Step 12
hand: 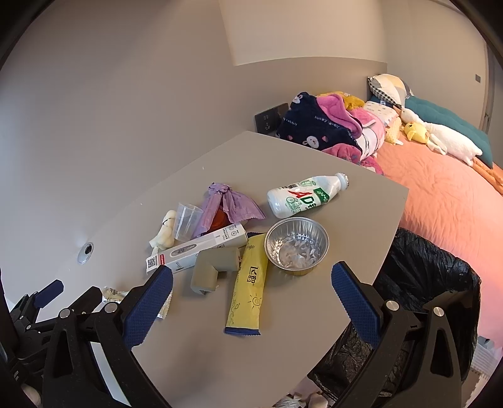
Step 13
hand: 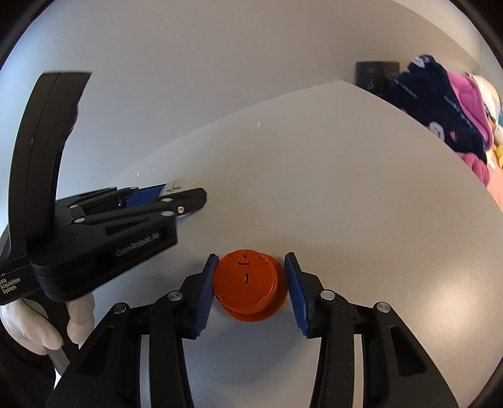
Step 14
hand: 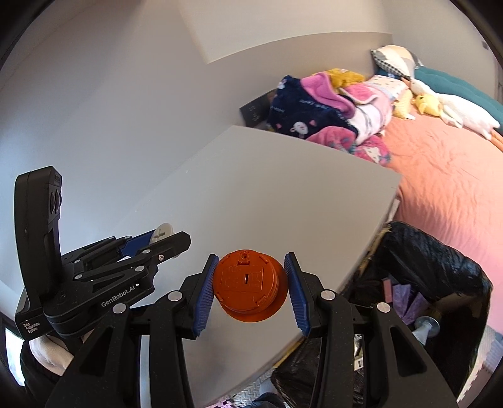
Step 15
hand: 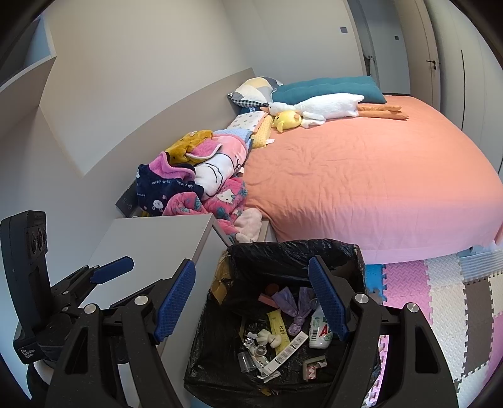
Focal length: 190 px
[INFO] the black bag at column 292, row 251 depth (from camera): 16.6 in
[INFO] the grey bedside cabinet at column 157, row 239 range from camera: 17.3 in
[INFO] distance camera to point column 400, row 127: 35.1 in
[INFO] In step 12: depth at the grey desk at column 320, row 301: 8.3 in
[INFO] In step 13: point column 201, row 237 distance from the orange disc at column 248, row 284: 3.5 in
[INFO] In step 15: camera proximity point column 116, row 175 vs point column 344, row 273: point column 344, row 273
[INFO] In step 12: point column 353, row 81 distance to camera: 38.2 in
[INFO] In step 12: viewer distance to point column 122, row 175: 14.7 in
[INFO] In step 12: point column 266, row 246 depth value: 9.6 in
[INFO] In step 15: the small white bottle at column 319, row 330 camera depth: 15.7 in
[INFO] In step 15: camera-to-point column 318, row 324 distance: 16.1 in
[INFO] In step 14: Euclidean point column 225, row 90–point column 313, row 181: 15.8 in
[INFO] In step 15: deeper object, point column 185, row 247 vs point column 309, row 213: point column 309, row 213
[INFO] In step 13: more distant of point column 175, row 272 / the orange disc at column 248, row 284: point column 175, row 272
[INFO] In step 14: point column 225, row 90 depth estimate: 19.3 in
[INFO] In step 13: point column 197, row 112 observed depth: 9.5 in
